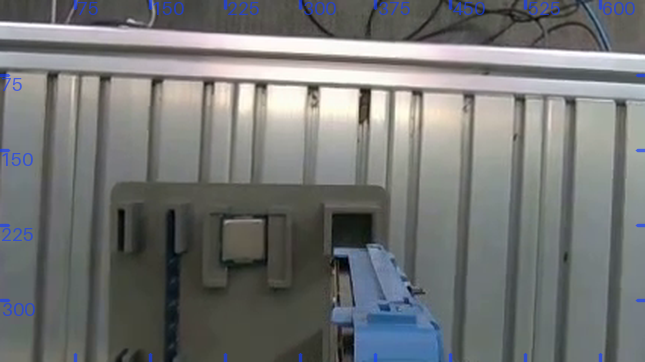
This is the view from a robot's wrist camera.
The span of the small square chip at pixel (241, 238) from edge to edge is 3 cm.
